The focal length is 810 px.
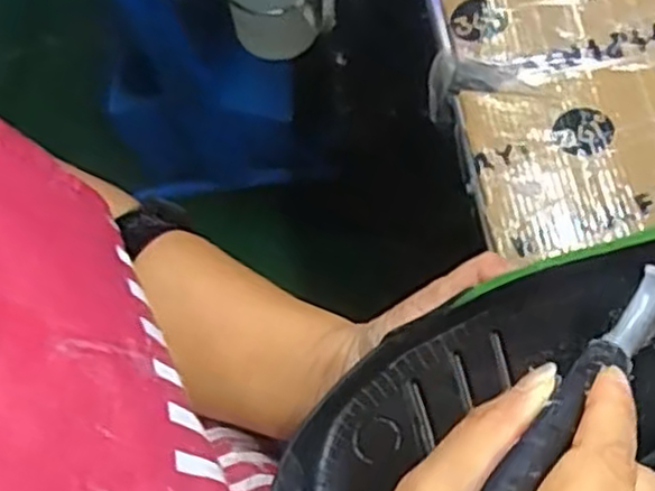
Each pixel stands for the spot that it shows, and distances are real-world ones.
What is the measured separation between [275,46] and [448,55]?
9.16 inches

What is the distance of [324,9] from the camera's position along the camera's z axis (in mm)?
633

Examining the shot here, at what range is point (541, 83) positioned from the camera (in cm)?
46.8

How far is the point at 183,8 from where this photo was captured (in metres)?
1.005

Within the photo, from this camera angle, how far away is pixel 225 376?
35.9 cm

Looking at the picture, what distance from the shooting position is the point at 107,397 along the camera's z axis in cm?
24.5

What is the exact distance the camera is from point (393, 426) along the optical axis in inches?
12.55

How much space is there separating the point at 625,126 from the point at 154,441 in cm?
32.0

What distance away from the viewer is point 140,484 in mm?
241

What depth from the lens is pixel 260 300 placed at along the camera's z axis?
1.244ft

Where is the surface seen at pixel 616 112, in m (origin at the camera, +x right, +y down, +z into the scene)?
(0.165, -0.076, 0.450)

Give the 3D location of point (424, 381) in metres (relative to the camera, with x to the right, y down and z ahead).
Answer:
(0.040, 0.055, 0.322)

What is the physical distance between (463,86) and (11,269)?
305 mm

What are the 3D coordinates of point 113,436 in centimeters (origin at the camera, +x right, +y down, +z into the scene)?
(-6.0, 5.6, 24.0)

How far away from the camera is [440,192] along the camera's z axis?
1.250m
